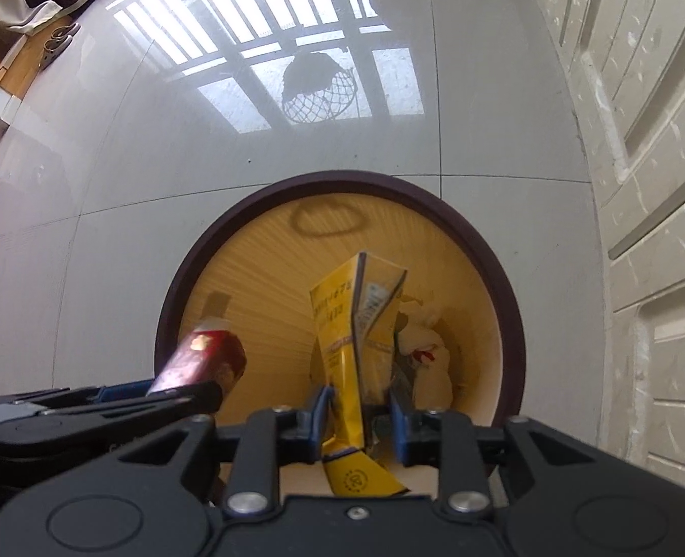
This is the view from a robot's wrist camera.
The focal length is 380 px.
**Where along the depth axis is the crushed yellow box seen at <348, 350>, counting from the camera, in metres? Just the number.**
0.124

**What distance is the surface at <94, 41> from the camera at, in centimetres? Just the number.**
107.5

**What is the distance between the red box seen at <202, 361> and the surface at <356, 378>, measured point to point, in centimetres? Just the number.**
11.2

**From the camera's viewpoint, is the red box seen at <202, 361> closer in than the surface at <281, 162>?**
Yep

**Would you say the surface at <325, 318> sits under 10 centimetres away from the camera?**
Nope

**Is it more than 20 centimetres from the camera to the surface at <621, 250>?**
Yep

